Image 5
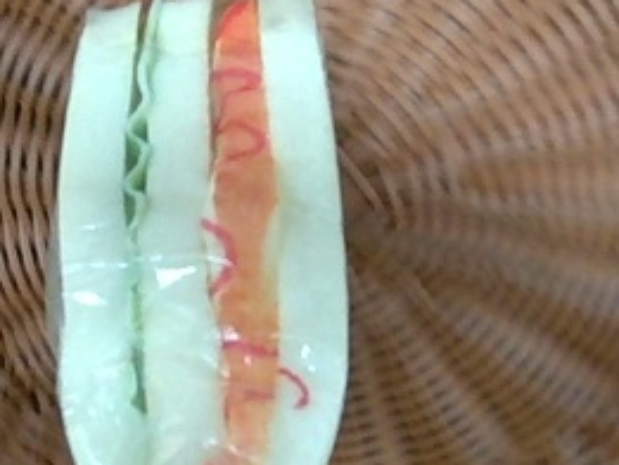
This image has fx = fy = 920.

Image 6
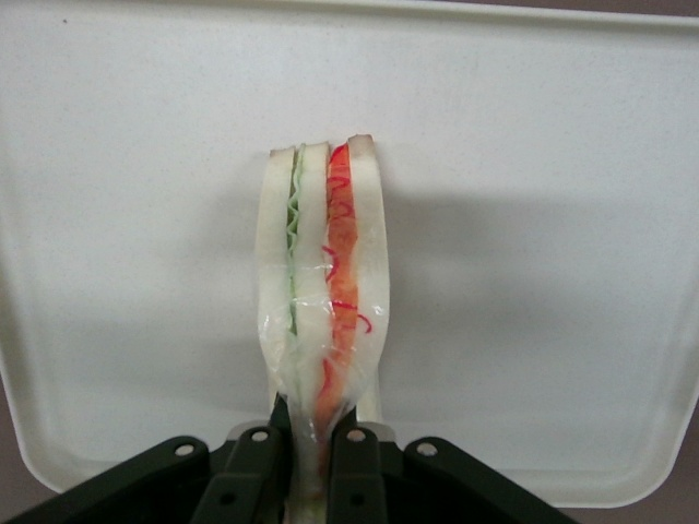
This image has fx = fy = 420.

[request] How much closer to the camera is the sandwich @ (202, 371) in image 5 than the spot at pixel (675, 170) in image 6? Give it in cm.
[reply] 6.4 centimeters
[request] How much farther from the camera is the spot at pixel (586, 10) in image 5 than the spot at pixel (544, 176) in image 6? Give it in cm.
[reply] 3.8 centimeters
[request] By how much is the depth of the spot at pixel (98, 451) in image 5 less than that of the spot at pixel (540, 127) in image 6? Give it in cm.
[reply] 6.2 centimeters
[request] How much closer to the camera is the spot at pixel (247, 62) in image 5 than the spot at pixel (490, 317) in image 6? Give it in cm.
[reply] 5.9 centimeters
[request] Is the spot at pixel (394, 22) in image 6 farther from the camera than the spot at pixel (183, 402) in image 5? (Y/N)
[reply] Y
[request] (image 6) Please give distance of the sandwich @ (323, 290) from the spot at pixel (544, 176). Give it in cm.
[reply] roughly 12.9 centimeters
